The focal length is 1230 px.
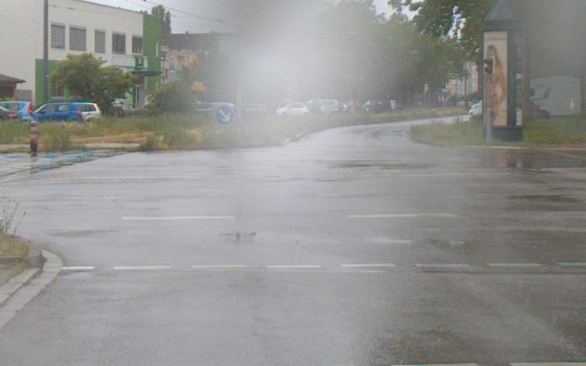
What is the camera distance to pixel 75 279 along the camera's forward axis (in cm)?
1011

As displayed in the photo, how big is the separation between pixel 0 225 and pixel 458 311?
5073mm

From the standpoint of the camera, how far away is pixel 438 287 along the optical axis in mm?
10039

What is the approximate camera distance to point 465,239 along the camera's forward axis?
13.4 m

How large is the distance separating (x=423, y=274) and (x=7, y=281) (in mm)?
3548

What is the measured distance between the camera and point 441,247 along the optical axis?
12607mm

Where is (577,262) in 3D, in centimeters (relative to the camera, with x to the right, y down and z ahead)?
(266, 70, 1178)

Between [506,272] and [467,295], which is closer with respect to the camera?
[467,295]

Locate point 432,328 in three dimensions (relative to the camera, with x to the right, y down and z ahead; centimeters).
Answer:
(91, 91, 823)

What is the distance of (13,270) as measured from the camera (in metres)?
10.4

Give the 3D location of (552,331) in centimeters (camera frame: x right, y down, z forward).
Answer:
(171, 93, 831)

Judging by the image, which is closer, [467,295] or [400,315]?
[400,315]

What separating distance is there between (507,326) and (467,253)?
12.1 ft

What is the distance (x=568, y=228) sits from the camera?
1478 cm

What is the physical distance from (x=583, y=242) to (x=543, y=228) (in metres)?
1.10

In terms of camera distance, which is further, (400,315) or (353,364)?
(400,315)

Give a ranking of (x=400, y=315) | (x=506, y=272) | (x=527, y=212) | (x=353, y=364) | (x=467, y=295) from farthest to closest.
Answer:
(x=527, y=212) → (x=506, y=272) → (x=467, y=295) → (x=400, y=315) → (x=353, y=364)

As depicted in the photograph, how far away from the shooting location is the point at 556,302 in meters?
9.35

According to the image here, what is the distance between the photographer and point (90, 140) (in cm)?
4267

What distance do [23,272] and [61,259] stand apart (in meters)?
0.97

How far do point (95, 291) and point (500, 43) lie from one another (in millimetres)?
38611

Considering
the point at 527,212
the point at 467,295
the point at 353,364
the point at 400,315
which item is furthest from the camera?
the point at 527,212

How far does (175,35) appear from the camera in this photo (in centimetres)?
3589
